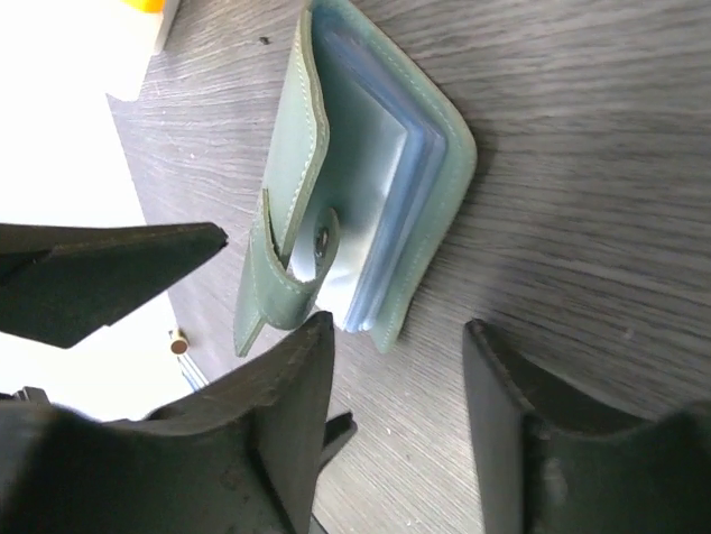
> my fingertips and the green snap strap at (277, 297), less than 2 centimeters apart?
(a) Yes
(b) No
(b)
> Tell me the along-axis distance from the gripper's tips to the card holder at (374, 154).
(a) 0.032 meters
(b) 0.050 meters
(a)
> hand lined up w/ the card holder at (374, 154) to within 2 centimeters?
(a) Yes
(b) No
(b)
